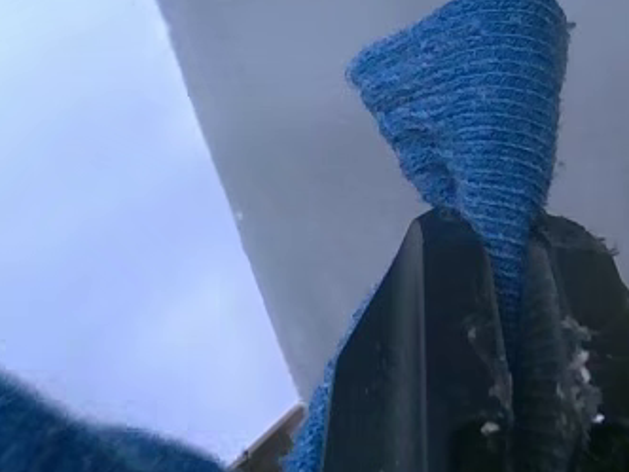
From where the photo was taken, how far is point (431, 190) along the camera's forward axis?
9.6 centimetres

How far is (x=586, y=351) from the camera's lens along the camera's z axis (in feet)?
0.22

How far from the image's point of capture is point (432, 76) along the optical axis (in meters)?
0.10

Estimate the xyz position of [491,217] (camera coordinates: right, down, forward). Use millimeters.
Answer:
(21, -2, 88)

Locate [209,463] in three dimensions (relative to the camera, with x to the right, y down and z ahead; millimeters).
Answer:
(-16, 36, 125)

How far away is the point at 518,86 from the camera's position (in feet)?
0.30

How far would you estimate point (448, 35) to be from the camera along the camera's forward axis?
0.10 meters

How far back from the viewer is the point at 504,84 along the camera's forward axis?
0.09m

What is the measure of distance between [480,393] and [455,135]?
0.129ft

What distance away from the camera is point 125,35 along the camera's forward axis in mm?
923

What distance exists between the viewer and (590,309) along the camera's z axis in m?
0.07

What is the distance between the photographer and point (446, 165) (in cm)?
9.5

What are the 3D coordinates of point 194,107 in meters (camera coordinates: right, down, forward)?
(-0.159, -0.174, 1.026)
